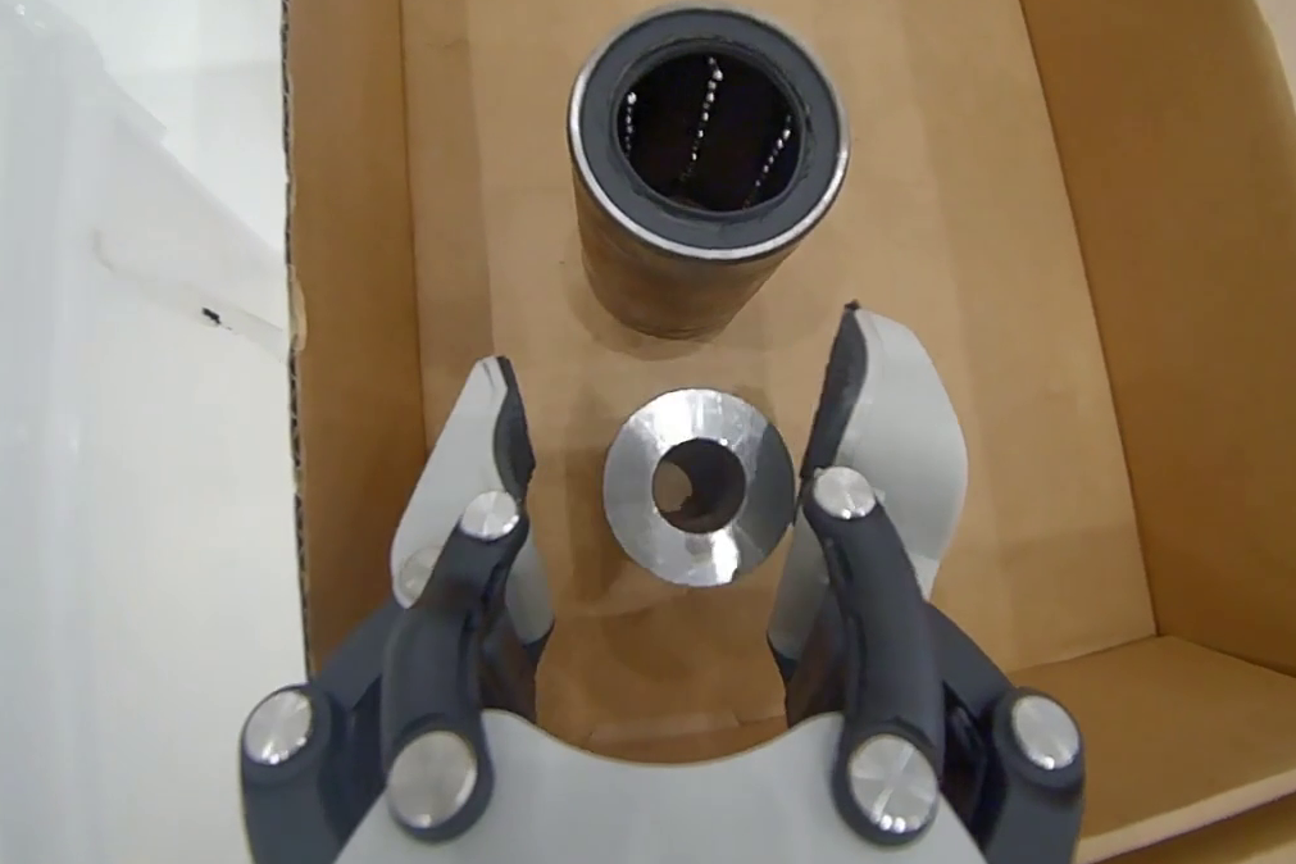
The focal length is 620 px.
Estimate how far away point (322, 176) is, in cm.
11.6
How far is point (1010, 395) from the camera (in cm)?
17.9
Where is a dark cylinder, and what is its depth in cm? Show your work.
Pixel: (674, 282)
Edges: (582, 69), (788, 254)
Apparent size = sqrt((788 - 582)**2 + (254 - 69)**2) = 277 px
Physical size ~ 4.9 cm
Distance = focal length * physical size / apparent size = 620 * 4.9 / 277 = 11.0 cm
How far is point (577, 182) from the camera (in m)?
0.109
